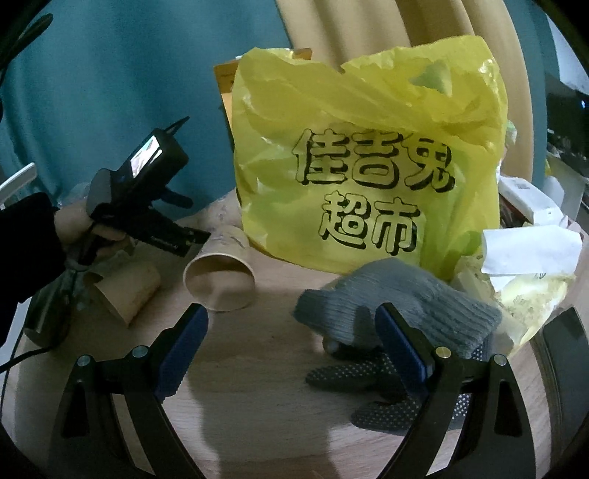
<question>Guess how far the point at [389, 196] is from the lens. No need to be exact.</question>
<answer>19 centimeters.</answer>
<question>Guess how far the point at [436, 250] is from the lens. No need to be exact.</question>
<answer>17 centimeters.</answer>
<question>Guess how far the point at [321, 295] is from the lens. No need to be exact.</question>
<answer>16 centimeters.</answer>
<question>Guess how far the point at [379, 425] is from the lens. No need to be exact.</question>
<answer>9 centimeters.</answer>
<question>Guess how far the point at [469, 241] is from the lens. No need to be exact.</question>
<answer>15 centimeters.</answer>
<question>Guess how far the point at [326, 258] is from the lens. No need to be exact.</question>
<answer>24 centimeters.</answer>
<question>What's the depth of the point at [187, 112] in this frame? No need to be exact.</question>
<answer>33 centimeters.</answer>
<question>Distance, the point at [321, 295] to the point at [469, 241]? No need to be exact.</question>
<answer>13 centimeters.</answer>
